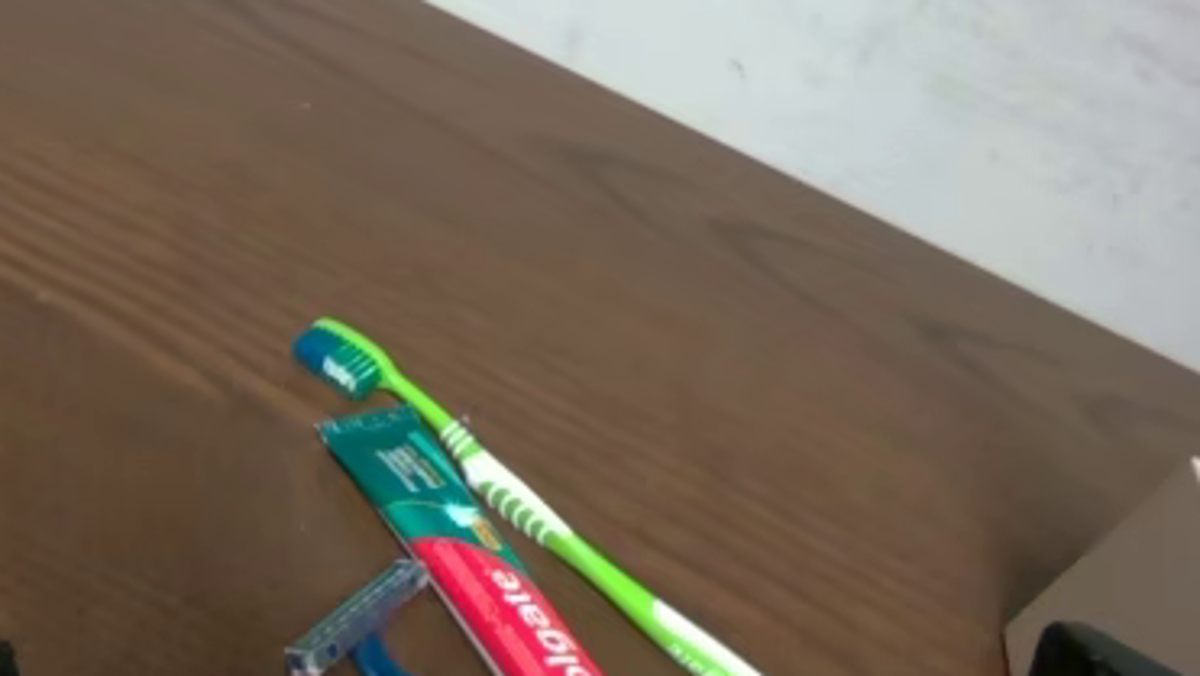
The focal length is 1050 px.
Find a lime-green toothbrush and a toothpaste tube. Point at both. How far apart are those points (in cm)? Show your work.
Lime-green toothbrush: at (338, 347), depth ~ 33.6 cm
Toothpaste tube: at (380, 441), depth ~ 30.8 cm
Offset across the image ~ 3.1 cm
Depth offset = 33.6 - 30.8 = 2.8 cm
Total distance = sqrt(offset across the image**2 + depth offset**2) = sqrt(3.1**2 + 2.8**2) = 4.2 cm
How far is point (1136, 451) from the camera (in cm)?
50.3
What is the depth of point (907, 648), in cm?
34.1
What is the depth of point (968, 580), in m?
0.379
